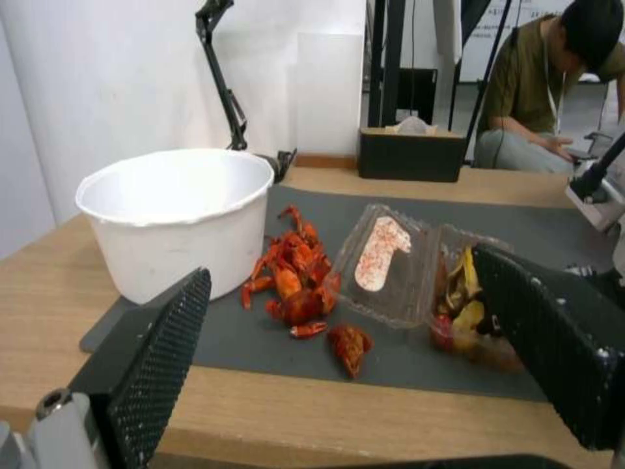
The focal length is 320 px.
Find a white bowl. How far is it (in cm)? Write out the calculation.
Pixel: (202, 219)
Edges: (94, 230), (264, 219)
Size in the image = √((264 - 94)² + (230 - 219)²) = 170 px
Physical size ≈ 17.7 cm
Distance from the camera = focal length × physical size / size in the image = 320 × 17.7 / 170 = 33.3 cm
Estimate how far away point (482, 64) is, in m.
2.275
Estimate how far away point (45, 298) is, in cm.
37.1
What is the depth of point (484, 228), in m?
0.526
